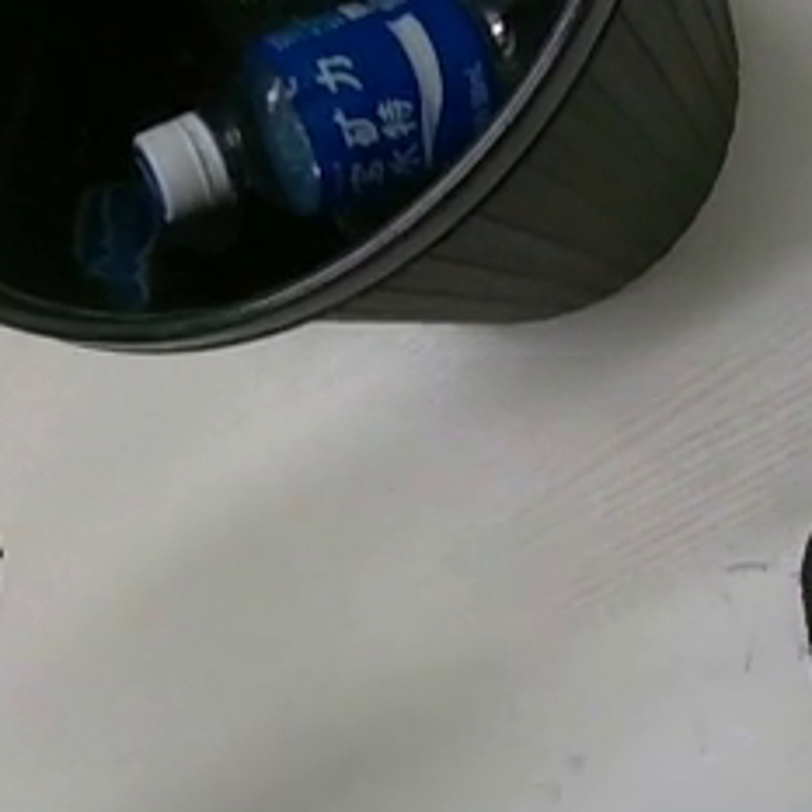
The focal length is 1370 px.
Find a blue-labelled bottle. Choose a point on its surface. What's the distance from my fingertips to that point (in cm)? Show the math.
Where the fingertips would meet: pixel (392, 528), depth ≈ 14.9 cm
Blue-labelled bottle: pixel (360, 102), depth ≈ 45.9 cm
Ahead = object depth - fingertip depth = 45.9 - 14.9 = 31.0 cm
Right of the fingertips ≈ -2.4 cm
Down from the fingertips ≈ -10.8 cm
Total distance = √(ahead² + right² + down²) = √(31.0² + (-2.4)² + (-10.8)²) = 32.9 cm
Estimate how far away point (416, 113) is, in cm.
46.5
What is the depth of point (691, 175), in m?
0.469
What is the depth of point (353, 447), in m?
0.574
